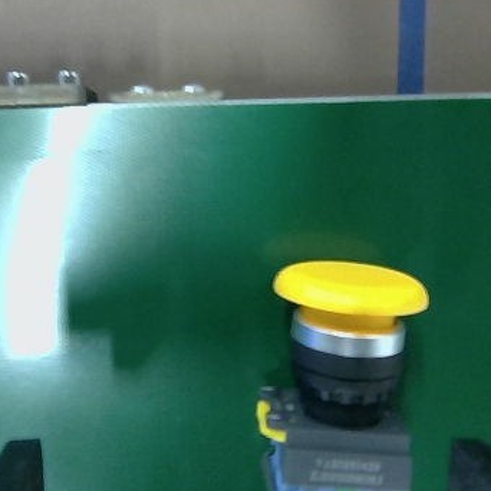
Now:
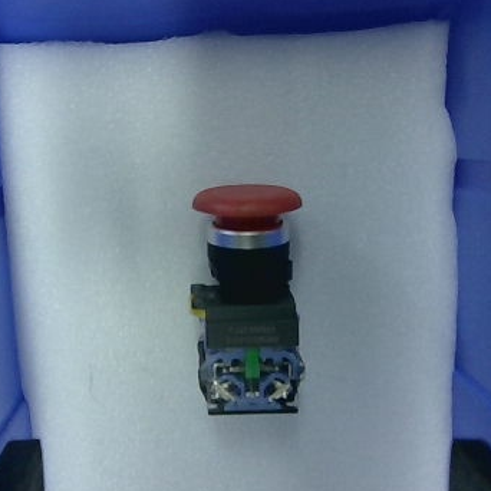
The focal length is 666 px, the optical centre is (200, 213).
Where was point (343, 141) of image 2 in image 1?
out of view
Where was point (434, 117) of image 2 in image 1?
out of view
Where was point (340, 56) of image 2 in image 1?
out of view
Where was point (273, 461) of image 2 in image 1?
out of view
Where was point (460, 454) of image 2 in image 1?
on the gripper
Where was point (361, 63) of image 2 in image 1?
out of view
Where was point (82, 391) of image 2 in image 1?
out of view
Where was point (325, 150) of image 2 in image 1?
out of view
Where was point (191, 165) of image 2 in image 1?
out of view
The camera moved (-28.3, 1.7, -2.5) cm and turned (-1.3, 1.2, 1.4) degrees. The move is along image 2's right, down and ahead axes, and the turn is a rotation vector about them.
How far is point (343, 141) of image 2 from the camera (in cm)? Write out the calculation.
Same point in image 1: out of view, so can't triangulate
Estimated depth: about 25.0 cm
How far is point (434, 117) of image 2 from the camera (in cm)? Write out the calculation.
Same point in image 1: out of view, so can't triangulate
Estimated depth: about 24.9 cm
